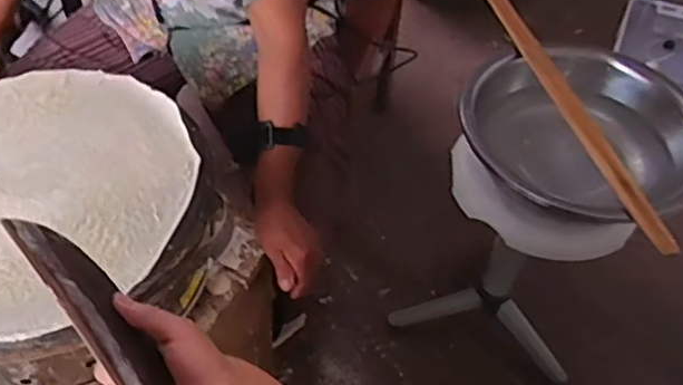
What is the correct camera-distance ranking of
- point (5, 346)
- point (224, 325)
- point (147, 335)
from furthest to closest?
point (224, 325) → point (5, 346) → point (147, 335)

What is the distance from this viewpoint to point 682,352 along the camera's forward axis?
1262 millimetres

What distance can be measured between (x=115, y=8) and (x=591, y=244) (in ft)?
2.60

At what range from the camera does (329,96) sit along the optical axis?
3.262 feet

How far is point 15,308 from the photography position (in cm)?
59.1

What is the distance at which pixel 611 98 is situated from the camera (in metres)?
1.00

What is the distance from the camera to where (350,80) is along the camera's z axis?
1088 millimetres

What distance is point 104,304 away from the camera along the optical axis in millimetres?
457

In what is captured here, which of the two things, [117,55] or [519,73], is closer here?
[519,73]

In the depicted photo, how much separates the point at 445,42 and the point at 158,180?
3.704 feet

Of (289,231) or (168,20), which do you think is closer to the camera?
(289,231)

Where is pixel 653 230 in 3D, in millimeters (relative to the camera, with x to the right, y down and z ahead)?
(352, 44, 803)

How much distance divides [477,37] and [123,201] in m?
1.22

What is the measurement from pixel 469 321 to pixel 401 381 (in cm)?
16.3

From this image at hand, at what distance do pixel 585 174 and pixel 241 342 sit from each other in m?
0.50

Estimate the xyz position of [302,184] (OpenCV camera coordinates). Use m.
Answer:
(-0.053, -0.010, 0.903)

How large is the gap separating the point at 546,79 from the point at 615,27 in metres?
0.88

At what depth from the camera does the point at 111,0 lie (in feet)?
3.49

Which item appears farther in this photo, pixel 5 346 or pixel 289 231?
pixel 289 231

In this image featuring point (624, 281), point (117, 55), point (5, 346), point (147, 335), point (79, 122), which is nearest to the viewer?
point (147, 335)

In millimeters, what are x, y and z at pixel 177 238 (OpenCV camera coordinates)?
(-165, 46, 663)

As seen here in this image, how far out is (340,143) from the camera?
1.01m

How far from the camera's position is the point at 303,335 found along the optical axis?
1263 mm
